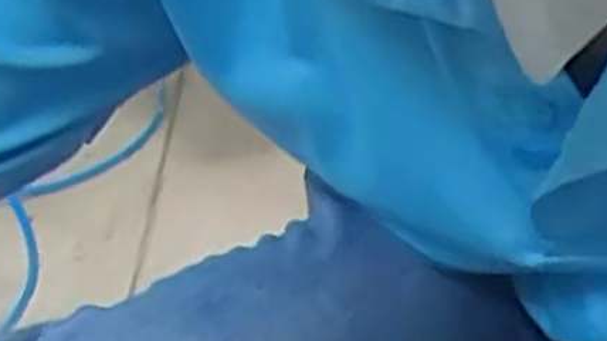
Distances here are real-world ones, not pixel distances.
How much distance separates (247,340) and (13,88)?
12.5cm

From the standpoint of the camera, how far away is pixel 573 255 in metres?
0.331

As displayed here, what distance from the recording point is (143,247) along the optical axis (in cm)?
113.7

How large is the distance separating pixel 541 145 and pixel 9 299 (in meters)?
0.812

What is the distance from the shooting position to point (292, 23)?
336 mm

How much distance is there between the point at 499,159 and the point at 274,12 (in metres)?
0.086

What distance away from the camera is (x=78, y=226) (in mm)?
1100

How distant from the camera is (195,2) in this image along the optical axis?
1.125 ft

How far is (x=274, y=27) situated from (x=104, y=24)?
68mm

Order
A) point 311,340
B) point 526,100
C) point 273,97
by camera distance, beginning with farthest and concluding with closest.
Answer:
point 273,97
point 311,340
point 526,100

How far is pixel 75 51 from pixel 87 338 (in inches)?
4.25

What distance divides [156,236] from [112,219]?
0.176ft

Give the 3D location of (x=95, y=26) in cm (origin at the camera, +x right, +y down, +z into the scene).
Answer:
(-7.4, -5.1, 36.9)

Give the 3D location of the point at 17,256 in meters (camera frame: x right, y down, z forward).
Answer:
(-0.283, 0.085, 1.017)

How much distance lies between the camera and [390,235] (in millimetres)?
408

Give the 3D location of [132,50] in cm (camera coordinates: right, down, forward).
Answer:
(-6.3, -4.4, 38.4)

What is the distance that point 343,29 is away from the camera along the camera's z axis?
1.050 feet

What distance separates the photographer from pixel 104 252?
1.111 metres

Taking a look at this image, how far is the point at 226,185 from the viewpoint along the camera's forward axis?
1238 millimetres

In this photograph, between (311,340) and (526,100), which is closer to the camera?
(526,100)

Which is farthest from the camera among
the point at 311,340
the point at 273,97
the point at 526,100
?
the point at 273,97
